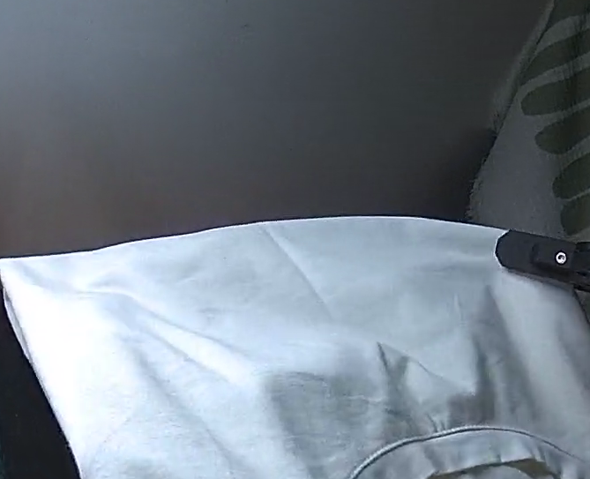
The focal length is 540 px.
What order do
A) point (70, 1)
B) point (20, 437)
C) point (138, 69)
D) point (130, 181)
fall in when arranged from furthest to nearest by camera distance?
point (130, 181)
point (138, 69)
point (70, 1)
point (20, 437)

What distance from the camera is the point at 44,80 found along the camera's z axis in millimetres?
298

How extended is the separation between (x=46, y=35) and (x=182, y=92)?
4.21 inches

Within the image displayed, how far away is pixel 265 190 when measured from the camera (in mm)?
459

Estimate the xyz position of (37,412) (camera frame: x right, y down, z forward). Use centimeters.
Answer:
(-7.7, 4.6, 14.1)

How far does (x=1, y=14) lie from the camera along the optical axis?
257 millimetres

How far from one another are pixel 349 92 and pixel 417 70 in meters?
0.076

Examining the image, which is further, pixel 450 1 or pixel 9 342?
pixel 450 1

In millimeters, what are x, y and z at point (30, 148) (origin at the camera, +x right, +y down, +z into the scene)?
(-165, -67, 315)

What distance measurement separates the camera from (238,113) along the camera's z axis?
1.315 ft

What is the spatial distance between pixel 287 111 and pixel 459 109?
213 mm

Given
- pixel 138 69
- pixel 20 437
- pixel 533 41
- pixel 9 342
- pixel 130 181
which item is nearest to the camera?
pixel 20 437

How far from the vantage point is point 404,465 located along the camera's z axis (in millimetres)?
123

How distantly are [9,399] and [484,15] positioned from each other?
0.507 metres

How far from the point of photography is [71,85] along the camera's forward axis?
1.018 ft

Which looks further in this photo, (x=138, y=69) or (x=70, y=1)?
(x=138, y=69)

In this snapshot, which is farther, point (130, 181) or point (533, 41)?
point (533, 41)

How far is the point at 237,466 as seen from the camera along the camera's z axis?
0.340 ft

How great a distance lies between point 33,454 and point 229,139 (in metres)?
0.312

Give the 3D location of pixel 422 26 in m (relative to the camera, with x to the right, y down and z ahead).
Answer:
(0.107, -0.196, 0.450)

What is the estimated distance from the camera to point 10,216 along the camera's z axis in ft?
1.083

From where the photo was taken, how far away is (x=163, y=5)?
12.51 inches

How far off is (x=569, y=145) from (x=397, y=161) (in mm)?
177
